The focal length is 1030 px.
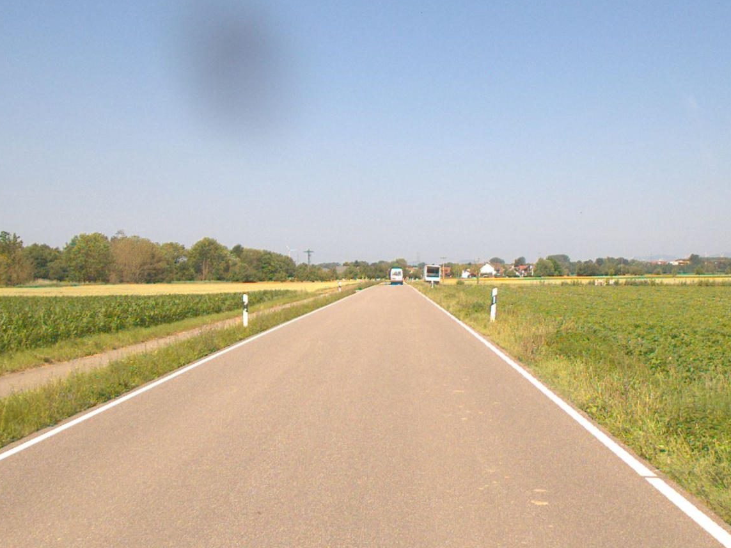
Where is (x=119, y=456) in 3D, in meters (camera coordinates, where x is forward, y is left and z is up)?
(9.10, 2.13, -1.51)

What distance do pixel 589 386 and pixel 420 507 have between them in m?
6.25

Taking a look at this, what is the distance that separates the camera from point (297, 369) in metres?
16.6

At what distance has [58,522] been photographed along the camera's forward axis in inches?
265

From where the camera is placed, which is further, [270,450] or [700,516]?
[270,450]

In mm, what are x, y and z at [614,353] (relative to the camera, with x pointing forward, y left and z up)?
(16831, -4109, -1259)

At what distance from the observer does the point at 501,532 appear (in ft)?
19.9

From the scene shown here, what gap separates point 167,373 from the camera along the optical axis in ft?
56.5

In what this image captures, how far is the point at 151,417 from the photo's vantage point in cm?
1155

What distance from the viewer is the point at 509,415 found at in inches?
431

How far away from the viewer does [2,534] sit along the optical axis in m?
6.56

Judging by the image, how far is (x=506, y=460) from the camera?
841 centimetres

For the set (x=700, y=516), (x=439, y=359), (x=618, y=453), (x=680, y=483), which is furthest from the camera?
(x=439, y=359)

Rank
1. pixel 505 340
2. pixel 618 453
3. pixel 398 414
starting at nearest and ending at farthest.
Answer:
pixel 618 453 → pixel 398 414 → pixel 505 340

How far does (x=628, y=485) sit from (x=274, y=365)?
34.8 ft

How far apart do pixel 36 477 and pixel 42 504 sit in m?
1.17

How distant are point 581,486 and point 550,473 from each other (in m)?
0.47

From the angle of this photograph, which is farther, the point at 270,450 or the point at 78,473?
the point at 270,450

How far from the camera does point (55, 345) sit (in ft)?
86.3

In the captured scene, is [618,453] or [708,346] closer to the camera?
[618,453]

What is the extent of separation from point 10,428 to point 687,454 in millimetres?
6605

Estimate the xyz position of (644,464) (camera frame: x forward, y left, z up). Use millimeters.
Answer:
(8227, -2250, -1466)

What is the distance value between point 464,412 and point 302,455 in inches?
119
